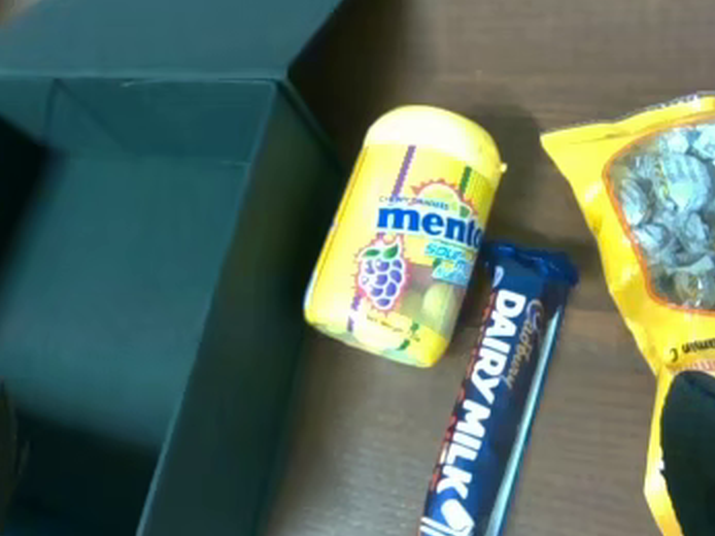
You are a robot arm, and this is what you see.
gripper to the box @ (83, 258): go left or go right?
left
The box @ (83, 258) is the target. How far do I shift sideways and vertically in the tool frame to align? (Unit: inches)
5.2 to the left / 4.5 down
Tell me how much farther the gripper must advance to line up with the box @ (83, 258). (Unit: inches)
9.2
